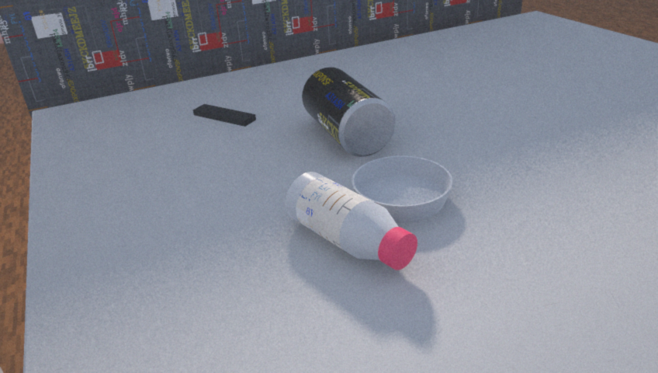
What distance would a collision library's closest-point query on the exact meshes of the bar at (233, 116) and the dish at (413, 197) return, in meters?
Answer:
0.207 m
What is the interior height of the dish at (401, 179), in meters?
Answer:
0.018 m
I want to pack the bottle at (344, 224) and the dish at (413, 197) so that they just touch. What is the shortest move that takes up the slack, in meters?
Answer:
0.012 m
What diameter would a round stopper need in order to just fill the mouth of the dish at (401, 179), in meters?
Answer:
0.088 m
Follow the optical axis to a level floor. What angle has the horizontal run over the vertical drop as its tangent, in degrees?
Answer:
59°
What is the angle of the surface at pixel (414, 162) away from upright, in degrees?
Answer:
14°
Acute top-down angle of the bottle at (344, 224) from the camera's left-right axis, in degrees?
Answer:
49°
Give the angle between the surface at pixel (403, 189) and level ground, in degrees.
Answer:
0°
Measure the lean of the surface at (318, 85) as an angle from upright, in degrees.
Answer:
49°
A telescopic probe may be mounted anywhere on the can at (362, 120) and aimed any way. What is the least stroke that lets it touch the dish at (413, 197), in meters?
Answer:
0.042 m
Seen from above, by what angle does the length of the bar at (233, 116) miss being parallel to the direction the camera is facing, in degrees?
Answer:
56°
